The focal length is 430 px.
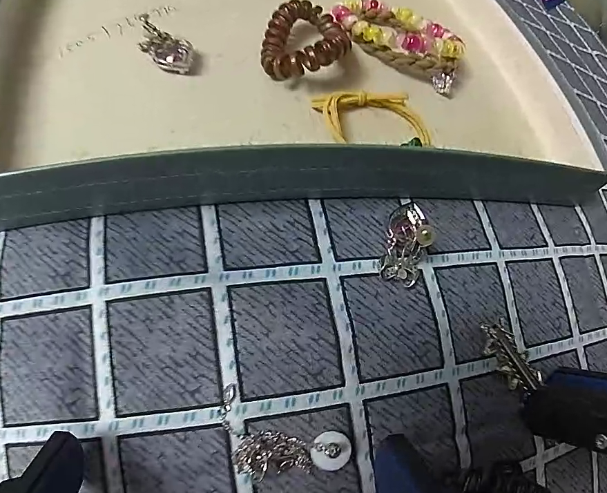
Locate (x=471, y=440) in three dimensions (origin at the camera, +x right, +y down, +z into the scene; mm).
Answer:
(65, 67, 137)

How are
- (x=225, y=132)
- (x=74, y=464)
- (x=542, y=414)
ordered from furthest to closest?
(x=225, y=132)
(x=542, y=414)
(x=74, y=464)

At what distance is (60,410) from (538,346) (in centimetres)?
18.7

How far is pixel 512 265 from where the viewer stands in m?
0.175

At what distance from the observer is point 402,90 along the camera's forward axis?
0.201 metres

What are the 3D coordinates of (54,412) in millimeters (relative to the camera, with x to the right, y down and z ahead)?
(-76, 50, 107)

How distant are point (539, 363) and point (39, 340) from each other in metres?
0.194

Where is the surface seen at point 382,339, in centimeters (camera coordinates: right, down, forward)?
(2.8, 3.1, 14.4)

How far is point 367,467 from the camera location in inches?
4.92

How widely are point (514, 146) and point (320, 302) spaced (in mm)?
149

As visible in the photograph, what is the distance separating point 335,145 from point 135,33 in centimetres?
12.8

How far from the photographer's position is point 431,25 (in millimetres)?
224

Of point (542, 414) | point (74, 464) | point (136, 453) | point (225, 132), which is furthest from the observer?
point (225, 132)

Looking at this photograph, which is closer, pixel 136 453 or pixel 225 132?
pixel 136 453

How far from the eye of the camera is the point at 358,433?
0.129 meters

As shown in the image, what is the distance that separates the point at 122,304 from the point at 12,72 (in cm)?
13.4

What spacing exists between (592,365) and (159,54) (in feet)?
0.799

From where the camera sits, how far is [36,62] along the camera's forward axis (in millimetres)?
164

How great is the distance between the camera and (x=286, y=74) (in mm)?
172

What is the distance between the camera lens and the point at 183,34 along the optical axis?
7.34 inches

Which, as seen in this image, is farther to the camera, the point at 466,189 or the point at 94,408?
the point at 466,189

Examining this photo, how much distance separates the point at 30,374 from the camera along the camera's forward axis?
110mm

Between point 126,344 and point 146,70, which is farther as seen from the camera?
point 146,70
